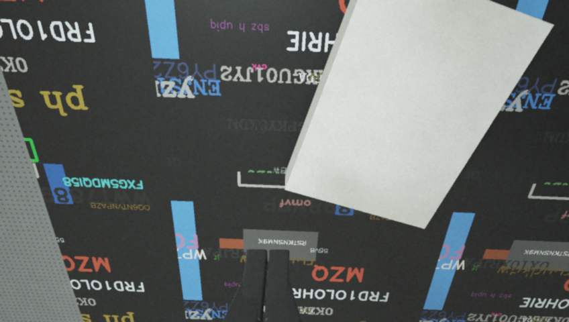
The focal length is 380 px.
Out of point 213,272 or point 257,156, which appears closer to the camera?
point 257,156

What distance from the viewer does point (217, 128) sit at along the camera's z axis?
398mm

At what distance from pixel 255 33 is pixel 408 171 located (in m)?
0.199

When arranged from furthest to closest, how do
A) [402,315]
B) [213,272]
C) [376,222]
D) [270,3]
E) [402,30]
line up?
[402,315] > [213,272] > [376,222] > [270,3] > [402,30]

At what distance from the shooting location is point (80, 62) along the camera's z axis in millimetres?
367

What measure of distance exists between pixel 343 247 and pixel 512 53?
0.911 ft

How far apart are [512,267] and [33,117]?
1.936 feet

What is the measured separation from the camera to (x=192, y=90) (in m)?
0.379

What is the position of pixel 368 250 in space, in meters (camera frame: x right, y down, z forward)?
(0.105, 0.112, 0.474)

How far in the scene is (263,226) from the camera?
0.459 m

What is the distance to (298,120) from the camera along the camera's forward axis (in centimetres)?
39.2

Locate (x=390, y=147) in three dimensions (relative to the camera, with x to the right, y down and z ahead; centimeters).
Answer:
(10.2, -1.3, 36.5)

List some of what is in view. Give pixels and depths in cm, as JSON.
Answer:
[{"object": "box", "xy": [408, 102], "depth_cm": 34.2}]

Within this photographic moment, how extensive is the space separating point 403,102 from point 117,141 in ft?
0.971

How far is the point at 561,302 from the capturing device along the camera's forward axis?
1.682ft

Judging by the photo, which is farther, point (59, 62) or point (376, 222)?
point (376, 222)

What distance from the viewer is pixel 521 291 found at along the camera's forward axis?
0.504m

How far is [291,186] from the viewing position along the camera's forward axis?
1.273 ft
